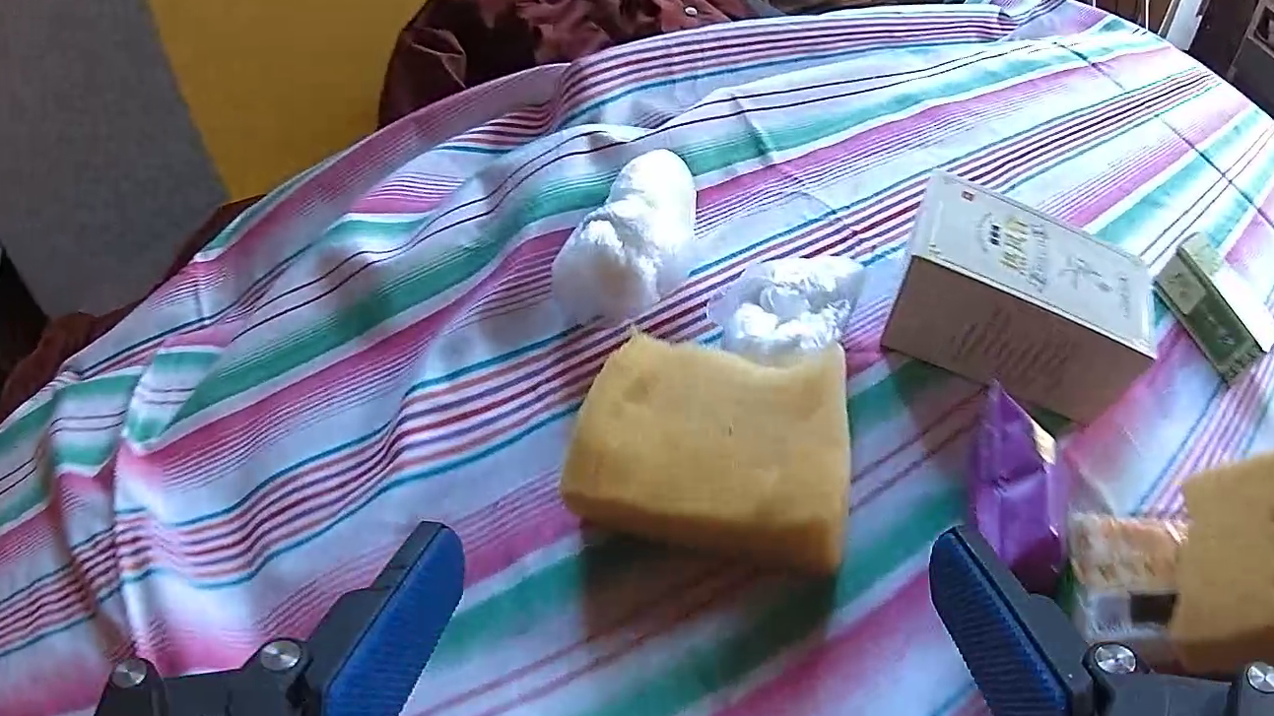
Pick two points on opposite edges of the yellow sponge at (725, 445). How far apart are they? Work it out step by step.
True size ≈ 7.2 cm
Endpoints: (574, 424), (850, 463)
Size in pixels = √((850 - 574)² + (463 - 424)²) = 279 px
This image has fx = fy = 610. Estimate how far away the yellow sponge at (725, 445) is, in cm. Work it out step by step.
Distance = focal length × true size / size in pixels = 610 × 7.2 / 279 = 15.7 cm
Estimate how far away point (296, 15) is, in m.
0.496
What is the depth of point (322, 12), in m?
0.514
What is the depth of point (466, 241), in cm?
23.1
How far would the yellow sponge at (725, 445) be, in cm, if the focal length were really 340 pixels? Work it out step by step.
Distance = focal length × true size / size in pixels = 340 × 7.2 / 279 = 8.8 cm
